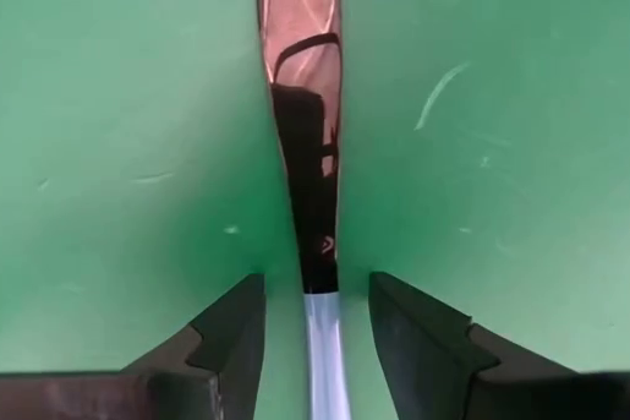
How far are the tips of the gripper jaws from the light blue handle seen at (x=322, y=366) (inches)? 0.8 inches
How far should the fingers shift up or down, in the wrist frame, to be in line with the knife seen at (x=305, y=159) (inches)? Up by 1.5 inches
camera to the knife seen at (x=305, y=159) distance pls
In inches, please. 3.8 inches
